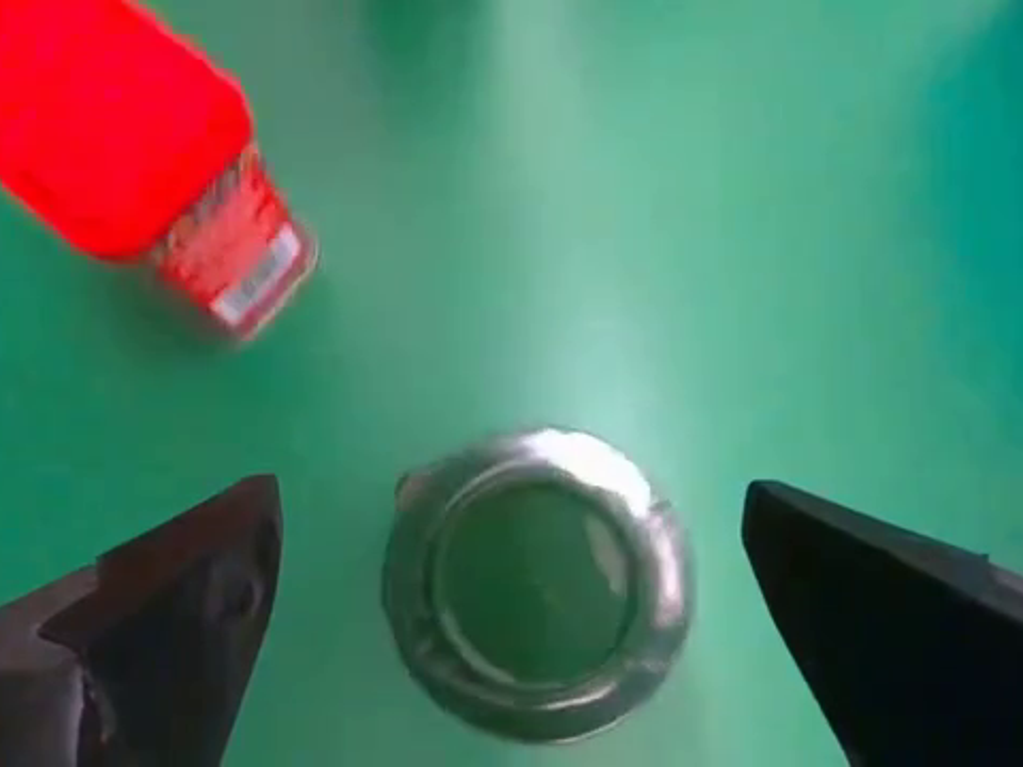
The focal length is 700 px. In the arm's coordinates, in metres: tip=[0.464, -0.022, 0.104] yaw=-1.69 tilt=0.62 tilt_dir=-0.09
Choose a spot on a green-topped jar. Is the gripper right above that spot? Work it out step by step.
Green-topped jar: at (536, 580)
Spot straight below the gripper: (520, 506)
Error right in the picture ≈ 0.001 m
Error up in the picture ≈ -0.012 m
Picture right, in the arm's axes = (cos(yaw), sin(yaw)) = (cos(-1.69), sin(-1.69)) = (-0.119, -0.993)
Picture up, in the arm's axes = (-sin(yaw), cos(yaw)) = (0.993, -0.119)
Move = error right * picture right + error up * picture up = 0.001 * (-0.119, -0.993) + (-0.012) * (0.993, -0.119) = (-0.012, 0.000) m
Goal = tip + move = (0.464, -0.022) + (-0.012, 0.000) = (0.452, -0.022) m
Length of the move = sqrt((-0.012)^2 + 0.000^2) = 0.012 m
Lined up (within 0.02 m)? 0.012 < 0.02, so yes
